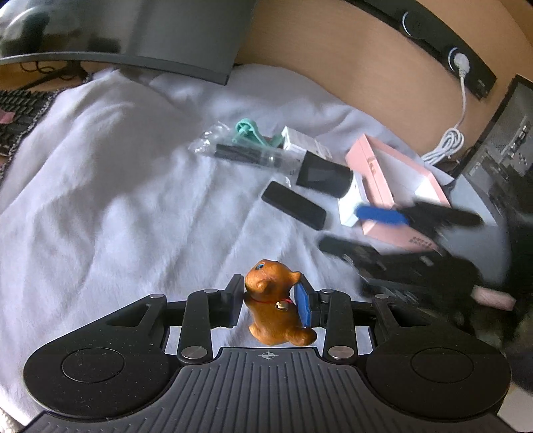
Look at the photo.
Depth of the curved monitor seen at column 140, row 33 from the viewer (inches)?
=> The z-distance from the camera to the curved monitor seen at column 140, row 33 is 9.9 in.
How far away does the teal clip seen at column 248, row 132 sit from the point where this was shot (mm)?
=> From the viewpoint of this photo, the teal clip seen at column 248, row 132 is 330 mm away.
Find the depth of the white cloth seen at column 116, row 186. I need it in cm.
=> From where the picture was taken, the white cloth seen at column 116, row 186 is about 22.4 cm away.
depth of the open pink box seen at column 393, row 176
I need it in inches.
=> In camera coordinates, the open pink box seen at column 393, row 176 has a depth of 18.3 in.
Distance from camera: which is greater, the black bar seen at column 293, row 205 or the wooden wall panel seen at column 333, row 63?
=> Of the black bar seen at column 293, row 205 and the wooden wall panel seen at column 333, row 63, the one sitting further away is the wooden wall panel.
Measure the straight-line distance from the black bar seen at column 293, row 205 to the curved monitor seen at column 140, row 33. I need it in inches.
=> Measured in 3D, the distance from the black bar seen at column 293, row 205 to the curved monitor seen at column 140, row 33 is 13.5 in.
